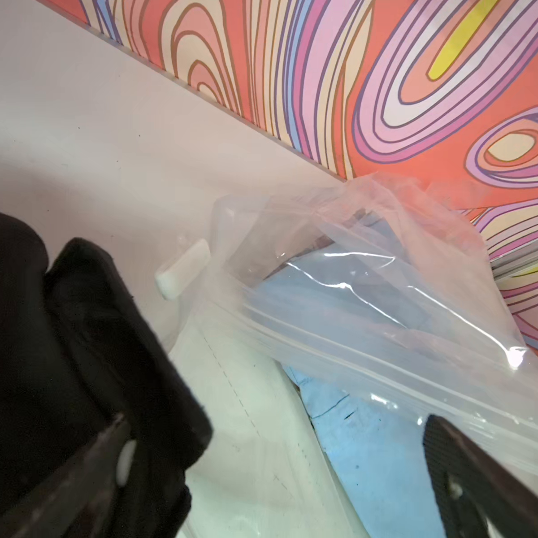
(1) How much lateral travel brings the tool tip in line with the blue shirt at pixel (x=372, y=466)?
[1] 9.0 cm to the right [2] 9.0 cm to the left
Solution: 1
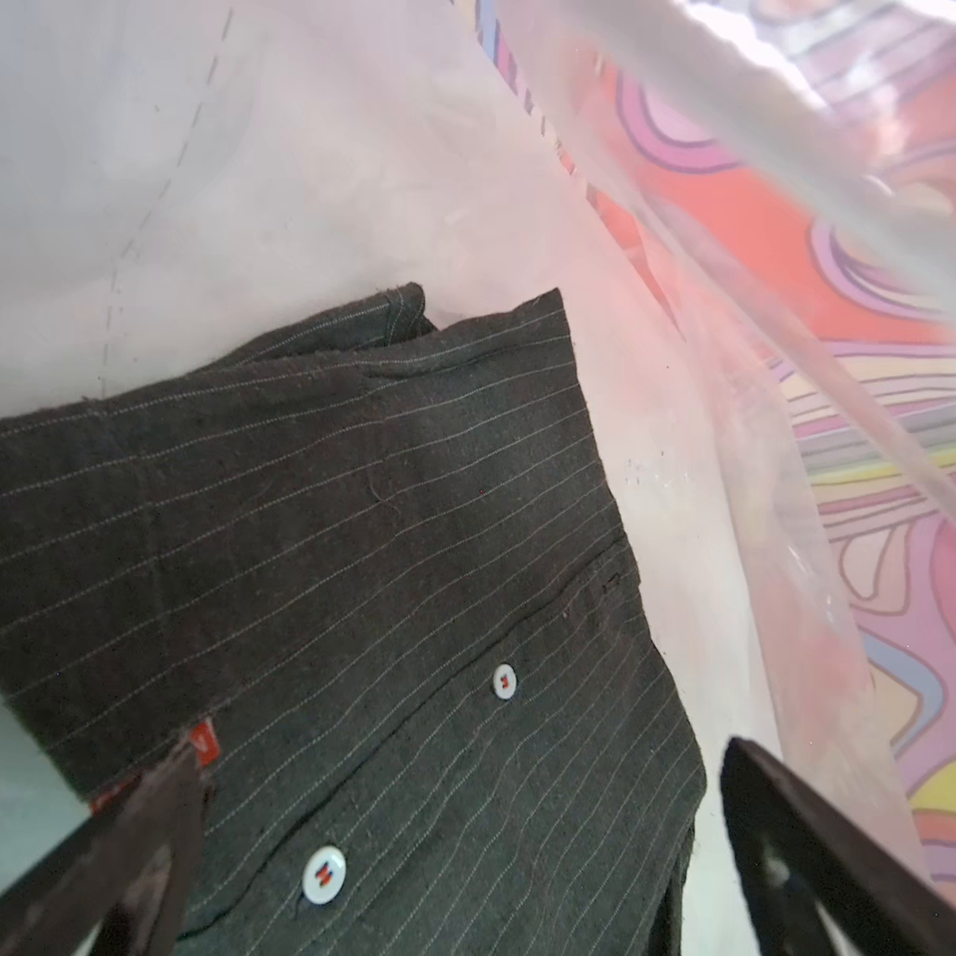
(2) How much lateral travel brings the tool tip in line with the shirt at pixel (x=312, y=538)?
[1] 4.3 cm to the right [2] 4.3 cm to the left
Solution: 2
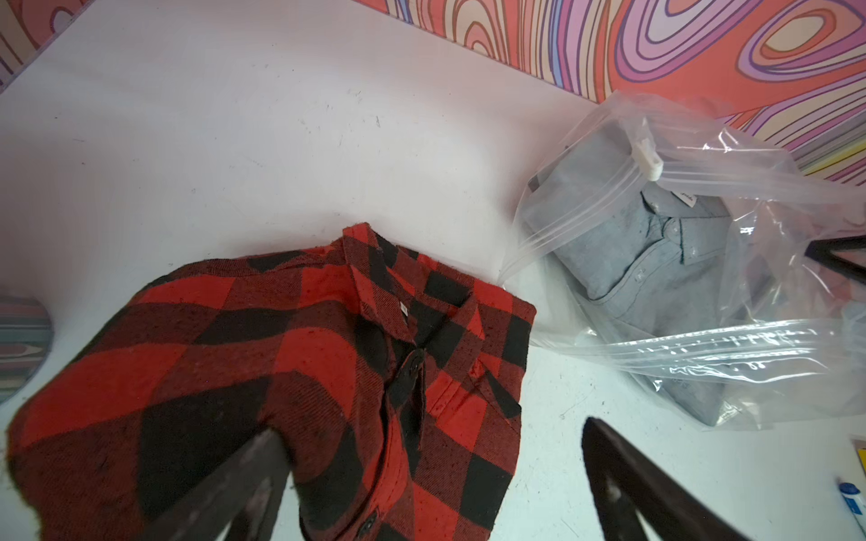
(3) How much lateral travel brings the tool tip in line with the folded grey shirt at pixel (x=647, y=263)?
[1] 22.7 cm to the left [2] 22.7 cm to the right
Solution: 2
